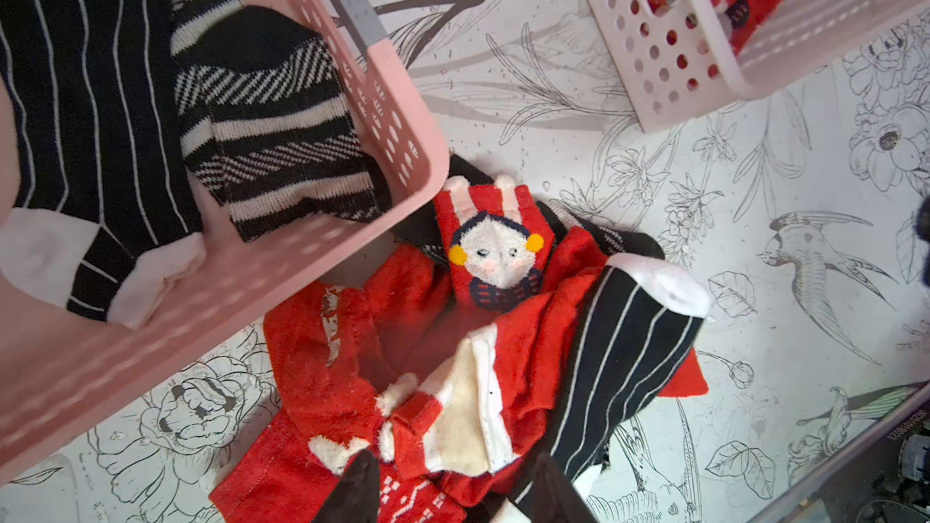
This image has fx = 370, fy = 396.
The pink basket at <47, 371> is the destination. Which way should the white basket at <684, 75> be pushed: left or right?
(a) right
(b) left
b

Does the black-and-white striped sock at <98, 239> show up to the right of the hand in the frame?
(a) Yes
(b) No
b

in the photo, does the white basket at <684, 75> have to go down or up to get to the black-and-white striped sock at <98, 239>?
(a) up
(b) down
b

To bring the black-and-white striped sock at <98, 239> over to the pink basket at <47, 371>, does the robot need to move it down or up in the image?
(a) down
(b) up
a

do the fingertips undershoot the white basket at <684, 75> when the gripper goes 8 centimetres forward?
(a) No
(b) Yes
b

